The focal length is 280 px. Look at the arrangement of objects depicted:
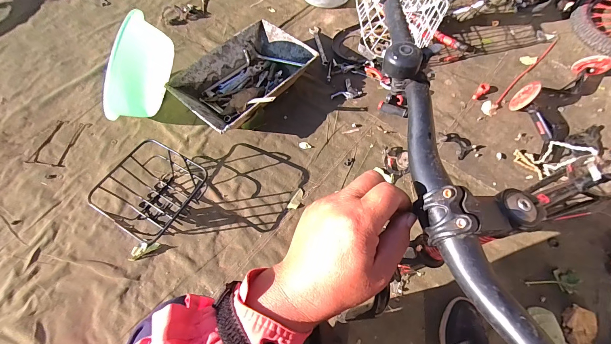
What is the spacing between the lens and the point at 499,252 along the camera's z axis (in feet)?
2.56

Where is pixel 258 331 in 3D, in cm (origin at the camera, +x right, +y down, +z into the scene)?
(-3.4, 11.7, 20.4)

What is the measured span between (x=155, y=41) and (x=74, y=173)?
49.6cm

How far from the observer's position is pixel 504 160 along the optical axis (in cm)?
91.4

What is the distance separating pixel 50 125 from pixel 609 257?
5.718 ft

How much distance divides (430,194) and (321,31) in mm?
1109

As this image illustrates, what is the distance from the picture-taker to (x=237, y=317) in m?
0.21

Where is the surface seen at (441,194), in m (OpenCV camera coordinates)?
(0.111, 0.019, 0.226)

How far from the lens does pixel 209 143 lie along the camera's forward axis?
3.113 ft

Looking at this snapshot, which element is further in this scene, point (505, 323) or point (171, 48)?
point (171, 48)

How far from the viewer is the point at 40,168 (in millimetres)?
885

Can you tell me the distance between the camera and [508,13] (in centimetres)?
120.0

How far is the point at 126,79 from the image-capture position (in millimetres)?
783

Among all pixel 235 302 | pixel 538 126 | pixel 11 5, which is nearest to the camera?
pixel 235 302

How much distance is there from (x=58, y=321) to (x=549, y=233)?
1365 mm

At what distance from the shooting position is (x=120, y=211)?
0.85m

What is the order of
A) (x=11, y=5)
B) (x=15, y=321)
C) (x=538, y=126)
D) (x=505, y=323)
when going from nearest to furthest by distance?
(x=505, y=323) < (x=15, y=321) < (x=538, y=126) < (x=11, y=5)

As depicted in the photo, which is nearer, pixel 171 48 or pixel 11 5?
pixel 171 48

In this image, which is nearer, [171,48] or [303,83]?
[171,48]

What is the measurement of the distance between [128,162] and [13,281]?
16.88 inches

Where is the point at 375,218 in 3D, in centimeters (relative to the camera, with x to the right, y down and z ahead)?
(5.4, 3.6, 21.4)

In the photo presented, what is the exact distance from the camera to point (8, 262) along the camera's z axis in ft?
2.60

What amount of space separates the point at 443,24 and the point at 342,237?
1288 mm
